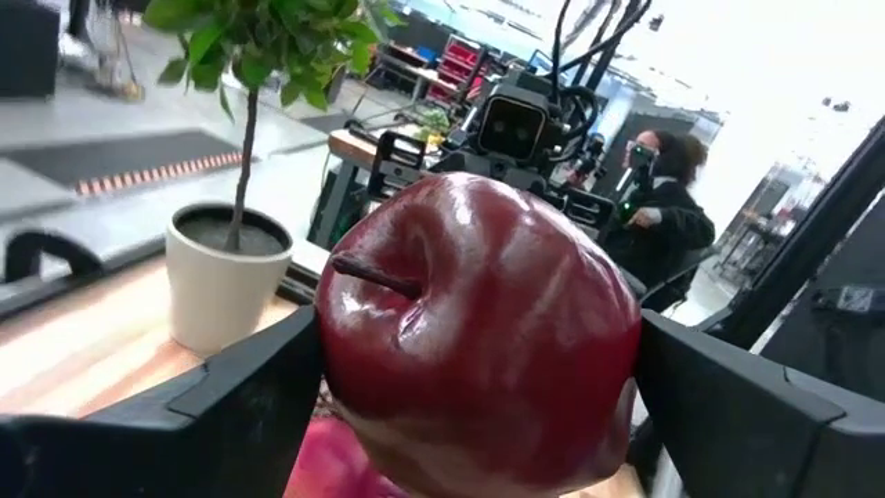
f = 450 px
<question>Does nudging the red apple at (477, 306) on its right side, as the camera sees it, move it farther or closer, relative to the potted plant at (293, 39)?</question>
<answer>Closer.</answer>
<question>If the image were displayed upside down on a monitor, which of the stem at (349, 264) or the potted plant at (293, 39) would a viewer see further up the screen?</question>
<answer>The stem.</answer>
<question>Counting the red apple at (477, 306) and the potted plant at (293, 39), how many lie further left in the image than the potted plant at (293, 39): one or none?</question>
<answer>None.</answer>
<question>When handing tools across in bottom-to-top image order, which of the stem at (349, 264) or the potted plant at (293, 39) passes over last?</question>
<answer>The potted plant.</answer>
